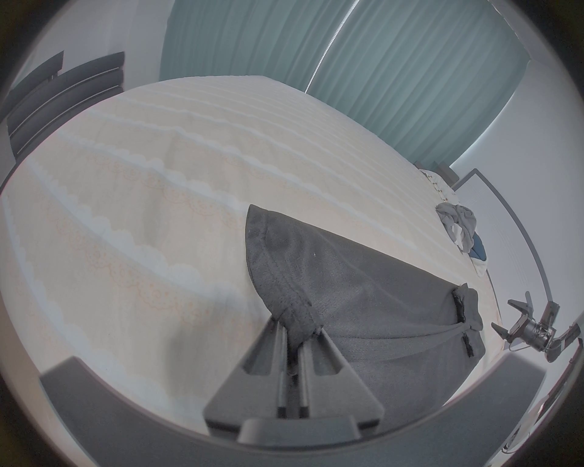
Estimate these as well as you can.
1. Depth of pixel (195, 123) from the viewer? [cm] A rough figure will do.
18cm
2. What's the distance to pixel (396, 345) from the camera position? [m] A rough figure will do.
0.12m
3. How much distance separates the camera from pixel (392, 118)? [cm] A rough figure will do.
107cm
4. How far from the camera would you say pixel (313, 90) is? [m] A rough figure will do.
1.04m
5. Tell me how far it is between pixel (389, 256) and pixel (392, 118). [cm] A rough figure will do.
158cm
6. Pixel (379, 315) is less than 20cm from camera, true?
yes
